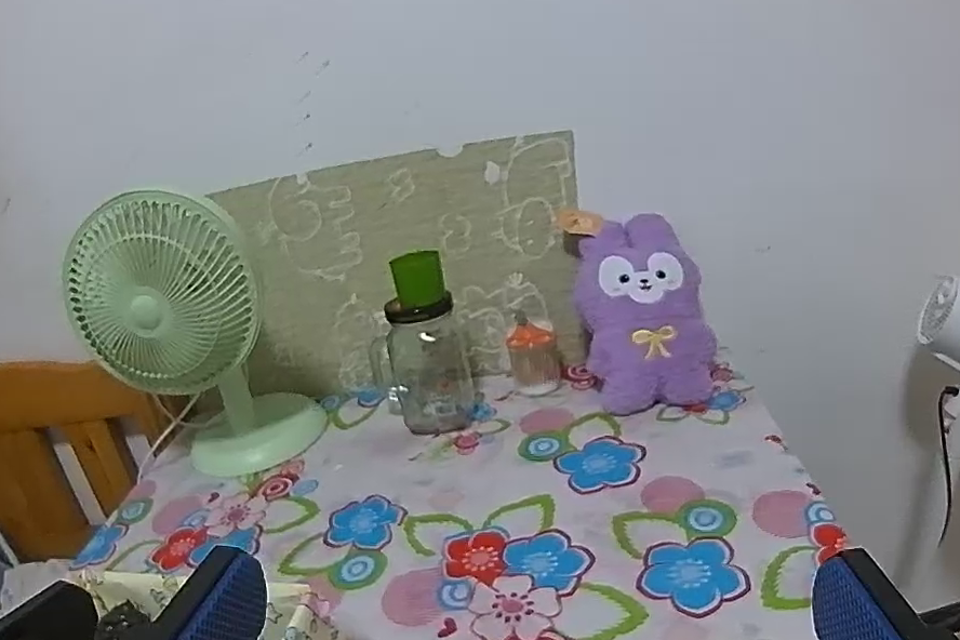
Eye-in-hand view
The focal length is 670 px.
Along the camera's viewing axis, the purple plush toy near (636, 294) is 69 cm out.
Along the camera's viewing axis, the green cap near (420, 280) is 65 cm out.
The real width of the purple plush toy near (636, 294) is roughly 12 cm.
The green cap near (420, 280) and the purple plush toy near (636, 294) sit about 22 cm from each other.
